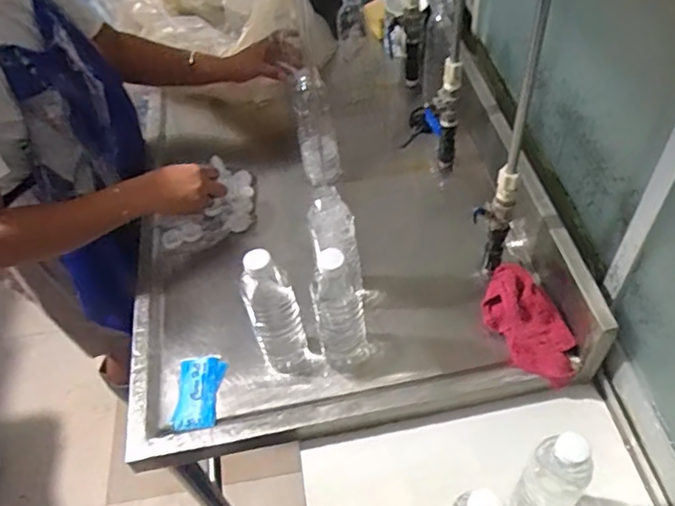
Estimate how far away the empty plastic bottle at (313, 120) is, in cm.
97.6
